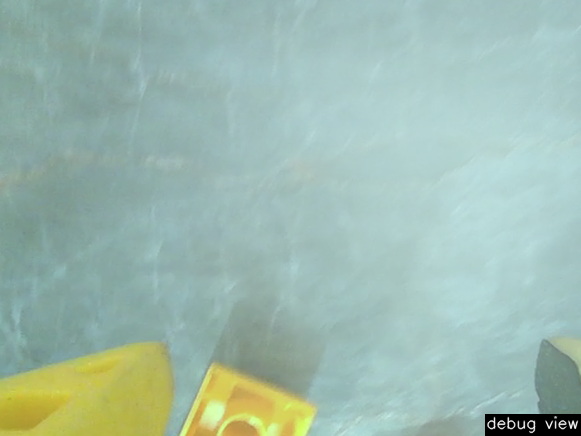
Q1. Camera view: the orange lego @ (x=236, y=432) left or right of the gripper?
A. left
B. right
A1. A. left

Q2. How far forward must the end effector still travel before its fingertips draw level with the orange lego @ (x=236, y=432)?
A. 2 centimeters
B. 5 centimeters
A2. A. 2 centimeters

